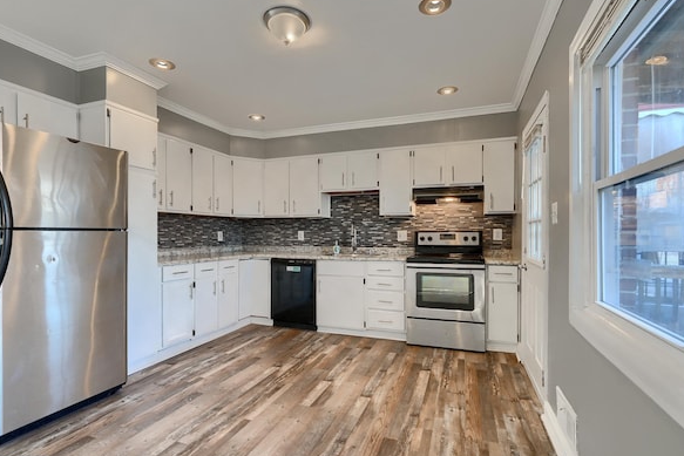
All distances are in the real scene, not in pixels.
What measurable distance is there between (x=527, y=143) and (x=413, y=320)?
1975 mm

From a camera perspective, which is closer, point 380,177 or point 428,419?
point 428,419

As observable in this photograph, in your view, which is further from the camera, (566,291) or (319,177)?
(319,177)

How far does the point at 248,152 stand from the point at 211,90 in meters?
1.37

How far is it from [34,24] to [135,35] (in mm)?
579

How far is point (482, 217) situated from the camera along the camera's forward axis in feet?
12.9

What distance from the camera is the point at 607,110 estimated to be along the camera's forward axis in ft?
4.77

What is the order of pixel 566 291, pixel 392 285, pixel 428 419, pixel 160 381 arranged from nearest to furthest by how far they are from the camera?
pixel 566 291
pixel 428 419
pixel 160 381
pixel 392 285

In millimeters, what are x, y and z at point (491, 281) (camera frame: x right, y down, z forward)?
(1458, 530, 3404)

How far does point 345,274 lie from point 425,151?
5.43ft

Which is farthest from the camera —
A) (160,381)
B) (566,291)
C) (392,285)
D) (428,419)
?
(392,285)

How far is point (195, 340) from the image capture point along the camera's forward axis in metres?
3.54

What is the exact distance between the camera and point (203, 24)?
222 centimetres

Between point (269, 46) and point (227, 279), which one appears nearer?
point (269, 46)

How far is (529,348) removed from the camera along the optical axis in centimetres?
275

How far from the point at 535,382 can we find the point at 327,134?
3.33 metres

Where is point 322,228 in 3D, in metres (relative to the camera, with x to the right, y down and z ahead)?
(-0.27, 0.00, 4.64)

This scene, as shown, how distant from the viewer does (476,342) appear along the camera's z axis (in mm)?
3372

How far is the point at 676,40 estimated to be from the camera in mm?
984

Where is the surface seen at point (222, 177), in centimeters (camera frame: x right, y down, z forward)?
(-147, -62, 429)

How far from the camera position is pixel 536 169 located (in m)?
2.61

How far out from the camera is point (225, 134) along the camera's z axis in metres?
4.45

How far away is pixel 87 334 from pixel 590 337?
283 centimetres
